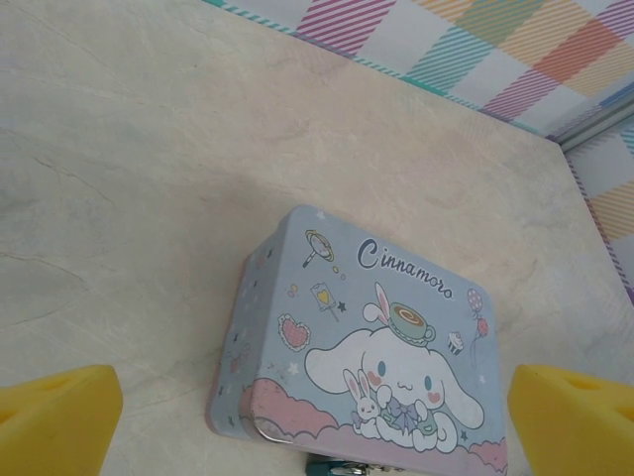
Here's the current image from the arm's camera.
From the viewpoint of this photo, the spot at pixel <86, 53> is 28 cm away.
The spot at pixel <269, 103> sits 36 cm from the camera.
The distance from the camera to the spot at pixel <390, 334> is 23 cm.
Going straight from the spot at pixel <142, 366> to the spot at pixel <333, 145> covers 26 cm.
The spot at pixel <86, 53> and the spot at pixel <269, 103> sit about 15 cm from each other.
